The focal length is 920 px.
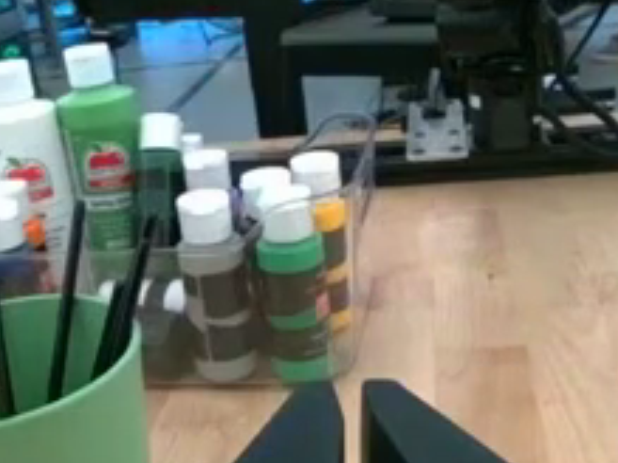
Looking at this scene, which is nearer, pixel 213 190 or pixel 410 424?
pixel 410 424

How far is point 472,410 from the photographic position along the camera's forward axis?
43.6cm

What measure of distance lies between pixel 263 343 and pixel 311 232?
0.212ft

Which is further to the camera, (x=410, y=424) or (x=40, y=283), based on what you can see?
(x=40, y=283)

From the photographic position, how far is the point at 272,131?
1270 mm

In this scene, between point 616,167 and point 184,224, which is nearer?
point 184,224

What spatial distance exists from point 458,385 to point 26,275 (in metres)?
0.23

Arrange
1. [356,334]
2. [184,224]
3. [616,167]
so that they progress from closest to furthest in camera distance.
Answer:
[184,224] < [356,334] < [616,167]

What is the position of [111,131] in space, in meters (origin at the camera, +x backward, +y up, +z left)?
(-0.536, 0.059, 0.117)

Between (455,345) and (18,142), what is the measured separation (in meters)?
0.27

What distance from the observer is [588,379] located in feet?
1.49

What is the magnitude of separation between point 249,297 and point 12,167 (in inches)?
6.70

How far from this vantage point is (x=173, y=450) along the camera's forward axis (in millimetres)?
430

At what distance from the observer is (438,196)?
2.366 ft

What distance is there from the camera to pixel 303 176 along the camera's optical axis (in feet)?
1.58

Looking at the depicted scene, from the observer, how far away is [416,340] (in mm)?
508

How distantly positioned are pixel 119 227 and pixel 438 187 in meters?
0.29

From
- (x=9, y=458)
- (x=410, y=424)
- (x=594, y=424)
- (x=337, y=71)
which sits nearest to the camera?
(x=410, y=424)

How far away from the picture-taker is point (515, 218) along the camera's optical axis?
0.66m

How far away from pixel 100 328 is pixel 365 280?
0.31 meters

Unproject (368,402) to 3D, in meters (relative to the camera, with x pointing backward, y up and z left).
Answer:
(-0.099, -0.019, -0.006)

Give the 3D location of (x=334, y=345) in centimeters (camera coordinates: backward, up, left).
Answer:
(-48.4, -6.1, -1.3)

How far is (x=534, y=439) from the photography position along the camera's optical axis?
412mm
